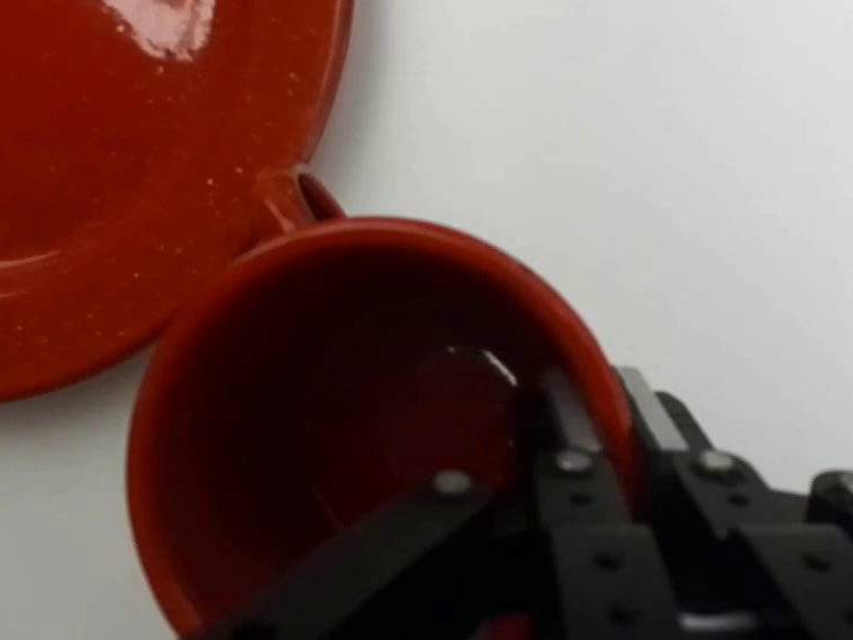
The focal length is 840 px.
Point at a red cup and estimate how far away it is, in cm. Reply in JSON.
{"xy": [345, 361], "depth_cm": 22.1}
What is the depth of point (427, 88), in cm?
25.2
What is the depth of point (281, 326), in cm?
17.7
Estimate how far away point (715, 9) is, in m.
0.238
